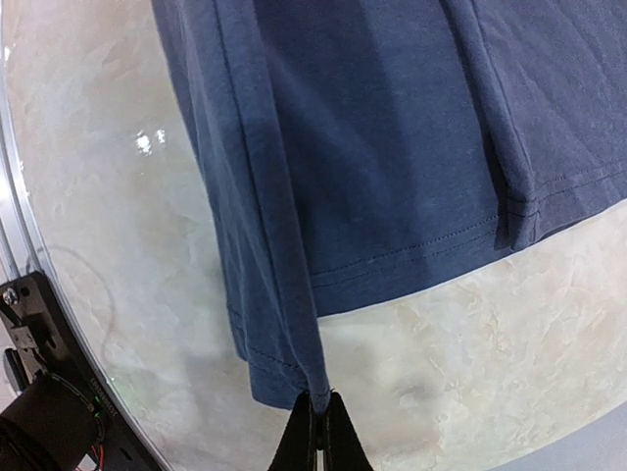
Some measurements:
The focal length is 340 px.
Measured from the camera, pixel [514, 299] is 0.164 meters away.
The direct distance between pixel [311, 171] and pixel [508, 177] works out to 0.096 meters.
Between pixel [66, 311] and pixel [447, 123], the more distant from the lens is pixel [66, 311].
